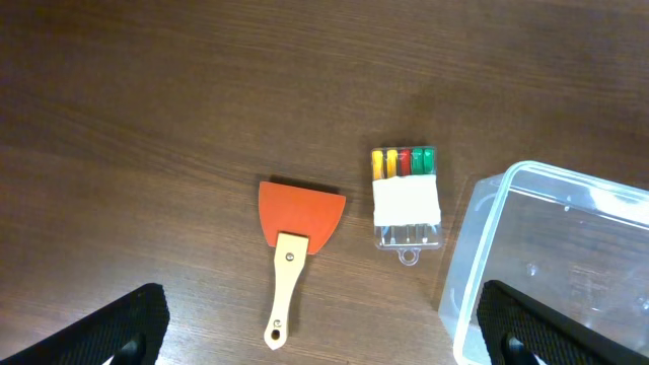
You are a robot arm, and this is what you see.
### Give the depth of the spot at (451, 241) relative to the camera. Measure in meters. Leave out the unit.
0.368

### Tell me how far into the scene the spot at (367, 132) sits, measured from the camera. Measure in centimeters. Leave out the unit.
38.1

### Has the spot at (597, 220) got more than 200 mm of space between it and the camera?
yes

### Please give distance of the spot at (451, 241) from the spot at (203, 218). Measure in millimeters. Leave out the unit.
288

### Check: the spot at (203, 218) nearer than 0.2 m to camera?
no

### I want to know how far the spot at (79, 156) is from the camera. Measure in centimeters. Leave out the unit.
40.5

